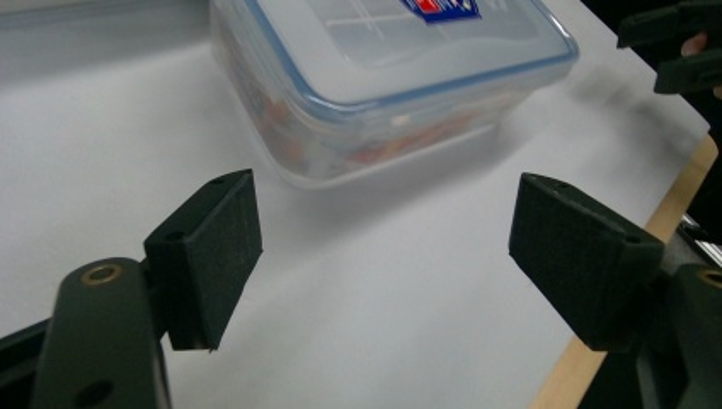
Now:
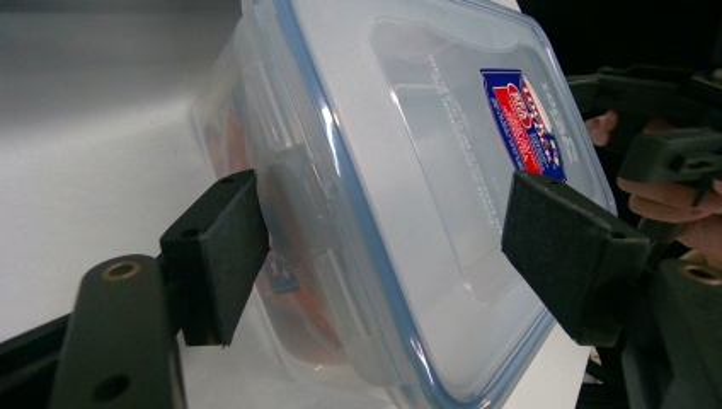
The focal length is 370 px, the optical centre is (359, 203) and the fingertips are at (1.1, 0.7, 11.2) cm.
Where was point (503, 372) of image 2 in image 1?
[386, 98]
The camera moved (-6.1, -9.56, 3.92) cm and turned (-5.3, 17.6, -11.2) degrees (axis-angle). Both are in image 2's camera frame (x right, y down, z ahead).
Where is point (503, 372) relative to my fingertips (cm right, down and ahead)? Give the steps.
Match in image 1: (386, 98)
Lens distortion: small
Without the rotation = (386, 98) rotated by (5.3, -17.6, 11.2) degrees = (295, 54)
Parallax in y = 54 - 372 = -318 px
Pixels from centre = 54 - 203 = -149 px
Depth = (focal length * move down - pixels from centre * move ahead) / parallax = (370 * (-9.56) - (-149) * 3.92) / (-318) = (-3537.2 - (-584.08)) / (-318) = -2953.12 / (-318) = 9.3 cm
Right of the camera = (x - centre x) * depth / focal length = (503 - 359) * 9.3 / 370 = 3.6 cm
Down from the camera = (y - centre y) * depth / focal length = (372 - 203) * 9.3 / 370 = 4.2 cm
From the fingertips = (right, down, depth) - fingertips = (3.6, 4.2, 9.3) - (1.1, 0.7, 11.2) = (2.5, 3.5, -1.9) cm
Between the fingers? no
